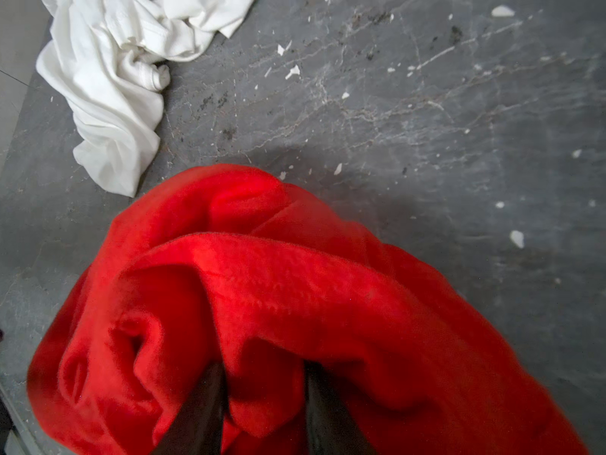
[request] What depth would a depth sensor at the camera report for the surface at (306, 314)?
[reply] 7.7 cm
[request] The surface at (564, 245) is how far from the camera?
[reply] 11.8 cm
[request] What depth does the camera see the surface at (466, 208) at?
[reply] 13.1 cm
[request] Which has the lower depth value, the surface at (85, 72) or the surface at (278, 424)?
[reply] The surface at (278, 424)
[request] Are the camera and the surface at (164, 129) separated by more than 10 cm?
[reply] Yes
